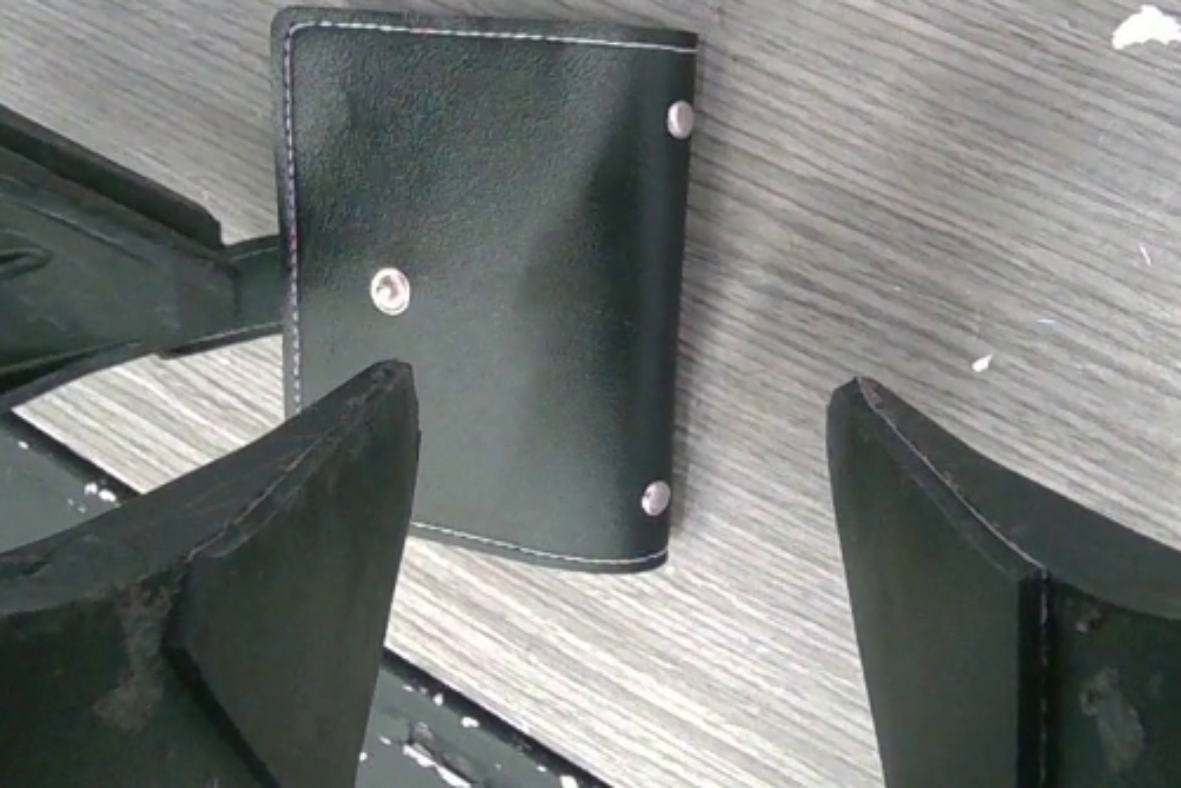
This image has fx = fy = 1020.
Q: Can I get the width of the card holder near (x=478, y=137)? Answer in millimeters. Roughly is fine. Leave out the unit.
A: 80
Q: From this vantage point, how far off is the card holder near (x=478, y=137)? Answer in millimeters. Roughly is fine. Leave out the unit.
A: 188
